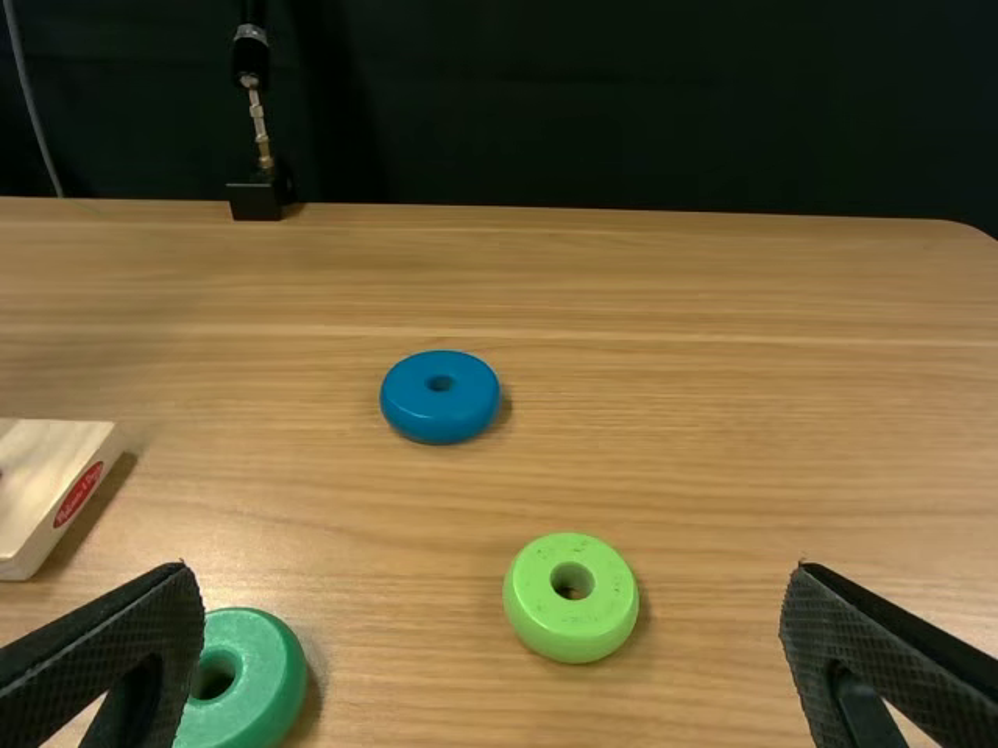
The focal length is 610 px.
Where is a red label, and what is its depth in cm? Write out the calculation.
Location: (88, 482)
Edge pixels: (54, 527), (102, 462)
Size in pixels = sqrt((102 - 54)**2 + (527 - 462)**2) = 81 px
Actual size ~ 3.7 cm
Depth = focal length * actual size / size in pixels = 610 * 3.7 / 81 = 27.9 cm
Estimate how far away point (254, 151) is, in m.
0.71
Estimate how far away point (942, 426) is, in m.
0.35
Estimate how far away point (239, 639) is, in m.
0.22
